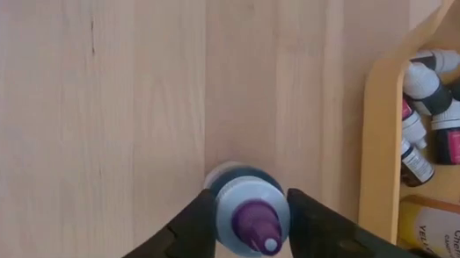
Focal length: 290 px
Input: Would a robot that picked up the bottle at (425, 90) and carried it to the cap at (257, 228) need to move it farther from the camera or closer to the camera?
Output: closer
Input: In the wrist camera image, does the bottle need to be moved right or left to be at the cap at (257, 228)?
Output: left
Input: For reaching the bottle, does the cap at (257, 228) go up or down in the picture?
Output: up
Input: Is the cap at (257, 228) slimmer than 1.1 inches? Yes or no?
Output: yes
